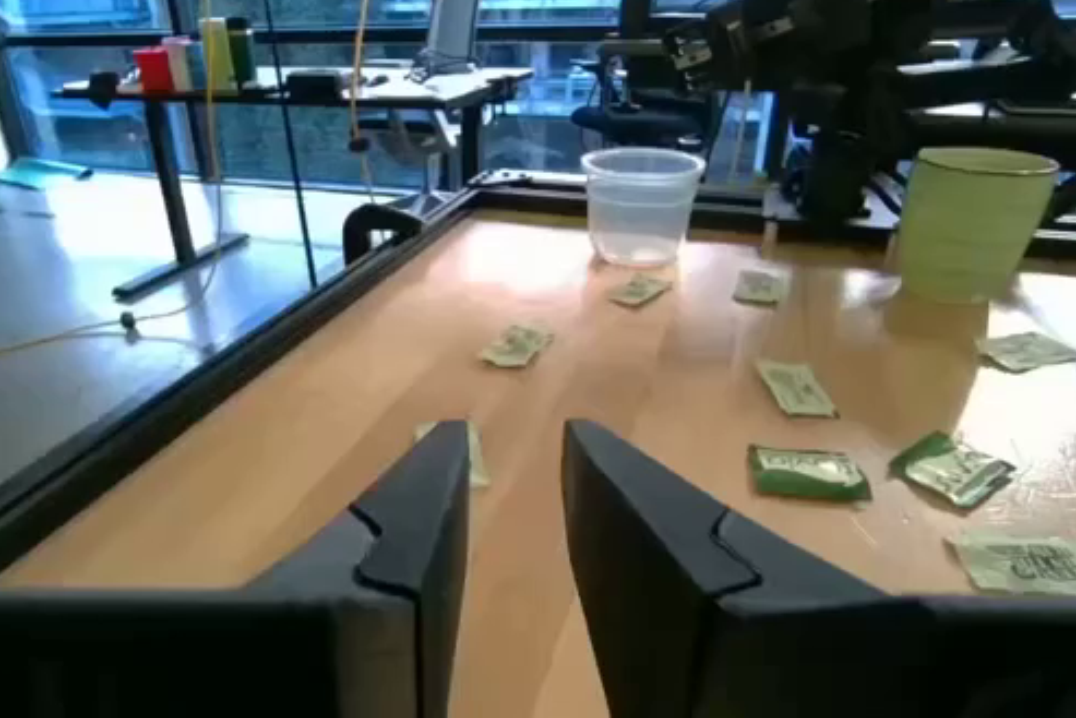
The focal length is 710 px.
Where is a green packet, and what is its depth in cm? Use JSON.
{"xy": [793, 474], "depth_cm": 35.6}
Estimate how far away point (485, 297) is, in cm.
57.8
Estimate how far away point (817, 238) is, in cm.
67.5
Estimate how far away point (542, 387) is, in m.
0.447
